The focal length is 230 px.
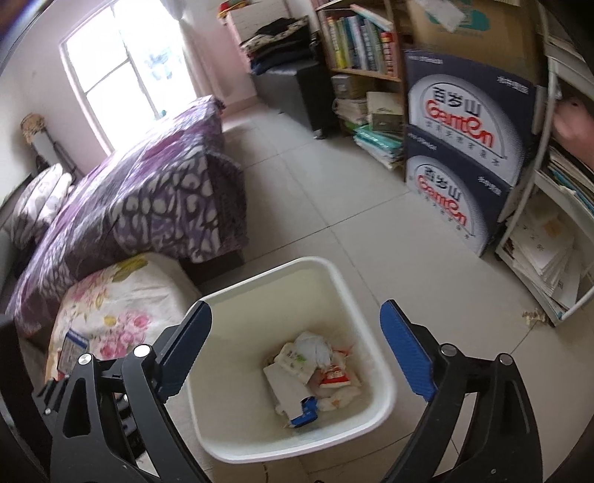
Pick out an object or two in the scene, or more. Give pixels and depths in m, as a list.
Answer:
- white plastic bin (375, 346): 0.203 m
- red wrapper (334, 375): 0.369 m

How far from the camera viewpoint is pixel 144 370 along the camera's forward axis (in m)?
0.056

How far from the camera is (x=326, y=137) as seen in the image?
3.564 feet

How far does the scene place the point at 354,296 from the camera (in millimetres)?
521

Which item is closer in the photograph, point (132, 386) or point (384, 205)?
point (132, 386)

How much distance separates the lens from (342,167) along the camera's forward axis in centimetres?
86.9

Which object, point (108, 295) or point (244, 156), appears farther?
point (244, 156)

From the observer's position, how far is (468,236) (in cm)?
49.1

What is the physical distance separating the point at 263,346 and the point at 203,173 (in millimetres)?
380

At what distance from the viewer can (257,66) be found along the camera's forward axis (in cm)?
122.8

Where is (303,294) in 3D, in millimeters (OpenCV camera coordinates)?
(9, 75, 330)

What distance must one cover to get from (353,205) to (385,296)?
33.0 centimetres

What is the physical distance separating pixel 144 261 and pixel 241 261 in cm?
29.7

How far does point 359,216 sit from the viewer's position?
0.679 m

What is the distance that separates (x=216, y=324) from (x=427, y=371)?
12.46 inches

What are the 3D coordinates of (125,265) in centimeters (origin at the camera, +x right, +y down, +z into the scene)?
(-38.5, 5.1, 40.7)

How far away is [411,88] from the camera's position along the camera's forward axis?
450 mm

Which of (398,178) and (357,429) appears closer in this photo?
(357,429)
